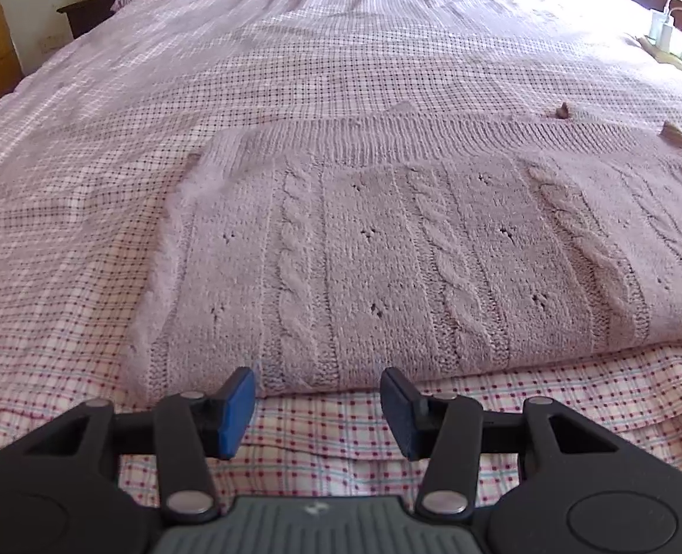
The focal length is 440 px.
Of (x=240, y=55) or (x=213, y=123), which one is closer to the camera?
(x=213, y=123)

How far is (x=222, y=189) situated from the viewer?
266mm

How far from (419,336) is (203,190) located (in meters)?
0.162

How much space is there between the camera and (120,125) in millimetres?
394

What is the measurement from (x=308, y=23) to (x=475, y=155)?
1.612ft

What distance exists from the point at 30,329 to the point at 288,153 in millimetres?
213

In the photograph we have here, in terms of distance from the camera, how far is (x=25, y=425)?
16.4cm

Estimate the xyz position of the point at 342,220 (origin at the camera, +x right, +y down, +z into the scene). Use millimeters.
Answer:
(1, -32, 245)

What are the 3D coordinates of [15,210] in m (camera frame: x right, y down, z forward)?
(-0.285, -0.058, 0.303)

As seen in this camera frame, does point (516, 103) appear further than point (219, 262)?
Yes

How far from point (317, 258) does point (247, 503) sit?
165 millimetres

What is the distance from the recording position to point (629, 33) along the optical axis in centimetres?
69.0

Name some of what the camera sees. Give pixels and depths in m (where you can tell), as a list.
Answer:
- checked bedspread (17, 237): 0.281 m
- pale pink cable-knit sweater (428, 261)

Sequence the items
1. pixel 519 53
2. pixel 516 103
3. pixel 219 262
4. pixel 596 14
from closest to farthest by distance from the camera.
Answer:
pixel 219 262 < pixel 516 103 < pixel 519 53 < pixel 596 14

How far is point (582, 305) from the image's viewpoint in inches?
7.48

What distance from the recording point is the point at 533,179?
258 mm

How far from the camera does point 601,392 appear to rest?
0.568 ft

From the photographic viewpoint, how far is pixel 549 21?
0.663 m
